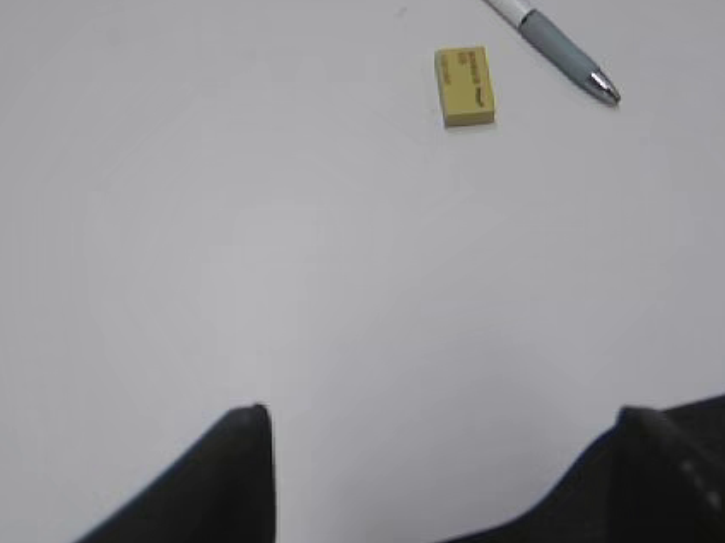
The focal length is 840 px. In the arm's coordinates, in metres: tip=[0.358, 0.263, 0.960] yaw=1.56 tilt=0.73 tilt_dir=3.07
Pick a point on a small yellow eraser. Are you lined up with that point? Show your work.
Small yellow eraser: pixel (467, 101)
Where the gripper would land, going straight down: (399, 521)
Error right in the image ≈ 0.025 m
Error up in the image ≈ 0.167 m
Image right, in the arm's axes = (cos(yaw), sin(yaw)) = (cos(1.56), sin(1.56)) = (0.011, 1.000)
Image up, in the arm's axes = (-sin(yaw), cos(yaw)) = (-1.000, 0.011)
Move = error right × image right + error up × image up = 0.025 × (0.011, 1.000) + 0.167 × (-1.000, 0.011) = (-0.167, 0.027) m
Target = tip + move = (0.358, 0.263) + (-0.167, 0.027) = (0.191, 0.290) m
Length of the move = √((-0.167)² + 0.027²) = 0.169 m
Lined up (within 0.02 m)? 0.169 ≥ 0.02, so no
